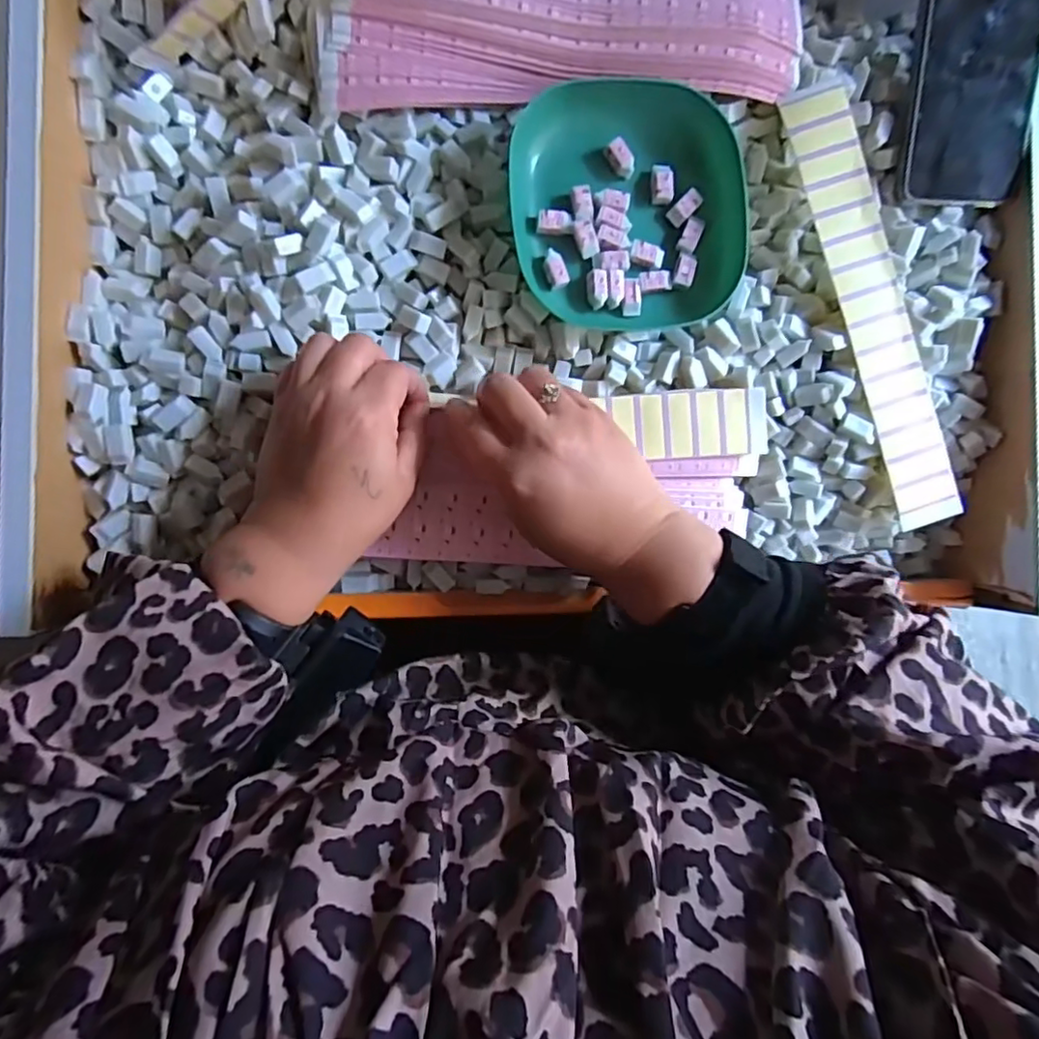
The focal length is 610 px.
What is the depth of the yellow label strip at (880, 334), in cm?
36.9
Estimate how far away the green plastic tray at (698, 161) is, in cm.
35.7
